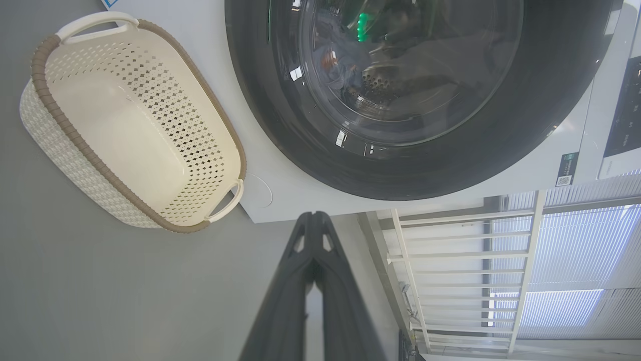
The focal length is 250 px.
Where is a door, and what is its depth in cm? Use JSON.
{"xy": [541, 100], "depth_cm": 30.0}
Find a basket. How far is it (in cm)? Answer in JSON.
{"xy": [125, 126], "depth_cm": 41.7}
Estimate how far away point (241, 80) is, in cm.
37.4
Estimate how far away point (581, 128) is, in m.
0.328
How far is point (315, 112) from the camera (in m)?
0.402
